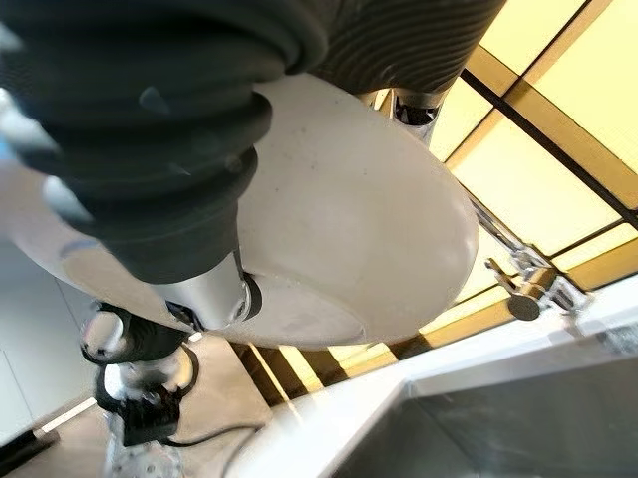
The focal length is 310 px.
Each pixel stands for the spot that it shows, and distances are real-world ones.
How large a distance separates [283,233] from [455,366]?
0.496 m

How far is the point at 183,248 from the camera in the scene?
0.074 metres

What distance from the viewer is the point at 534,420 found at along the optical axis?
443 mm

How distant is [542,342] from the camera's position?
405 mm

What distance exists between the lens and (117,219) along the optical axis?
61mm

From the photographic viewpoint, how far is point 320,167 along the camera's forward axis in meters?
0.094

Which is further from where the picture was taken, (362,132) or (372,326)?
(372,326)

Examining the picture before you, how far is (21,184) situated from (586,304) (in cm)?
55.4

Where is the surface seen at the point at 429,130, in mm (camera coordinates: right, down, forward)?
(54, -53, 136)

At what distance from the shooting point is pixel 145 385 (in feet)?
1.155

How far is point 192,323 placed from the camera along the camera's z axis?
125 millimetres

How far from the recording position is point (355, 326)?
186mm

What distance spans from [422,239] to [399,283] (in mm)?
21

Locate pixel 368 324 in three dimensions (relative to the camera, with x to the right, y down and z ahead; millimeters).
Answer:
(31, 34, 151)

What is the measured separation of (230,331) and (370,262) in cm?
13.4

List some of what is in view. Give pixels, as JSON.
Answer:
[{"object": "plate", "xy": [369, 229]}]

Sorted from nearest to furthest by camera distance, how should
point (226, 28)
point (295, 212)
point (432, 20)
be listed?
point (226, 28) < point (432, 20) < point (295, 212)

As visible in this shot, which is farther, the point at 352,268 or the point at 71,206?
the point at 352,268
